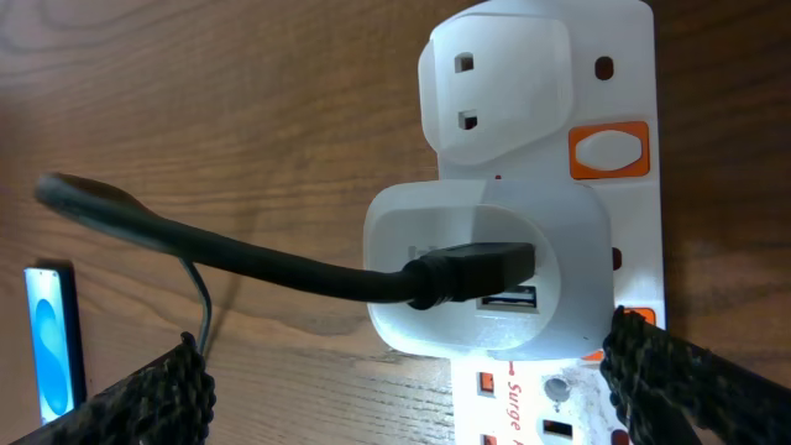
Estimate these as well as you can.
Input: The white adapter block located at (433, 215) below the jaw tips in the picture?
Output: No.
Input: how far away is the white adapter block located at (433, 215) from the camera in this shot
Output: It's 107 mm away.
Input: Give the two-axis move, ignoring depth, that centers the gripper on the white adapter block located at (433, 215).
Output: 11 mm to the right and 28 mm up, roughly.
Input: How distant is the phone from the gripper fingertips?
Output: 367 mm, roughly.
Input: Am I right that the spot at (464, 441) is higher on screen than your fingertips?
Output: No.
